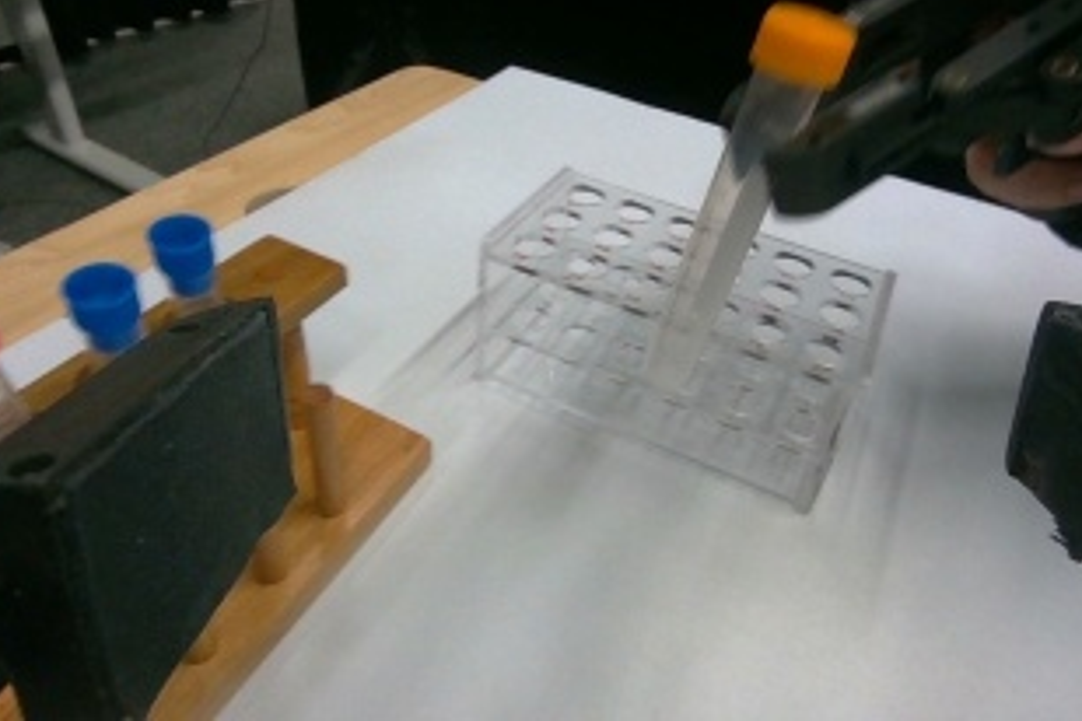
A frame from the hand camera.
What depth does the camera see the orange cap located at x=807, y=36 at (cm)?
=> about 16.5 centimeters
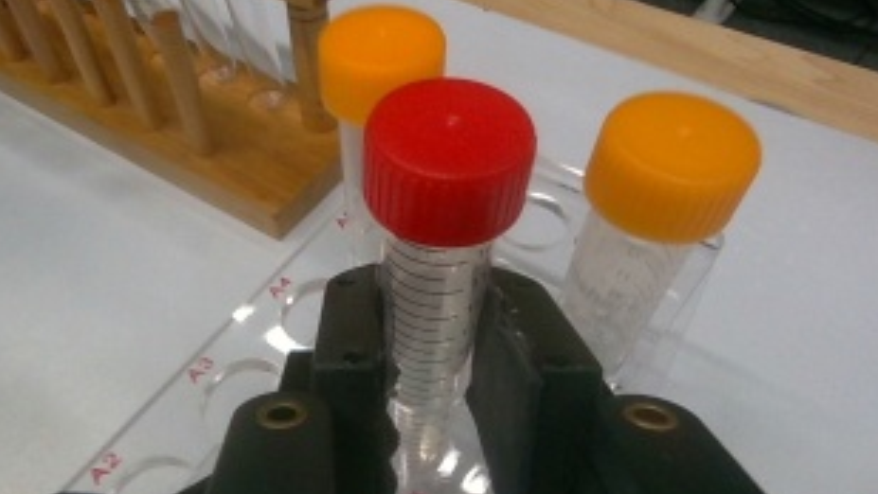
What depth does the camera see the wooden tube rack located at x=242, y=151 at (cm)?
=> about 24.2 centimeters
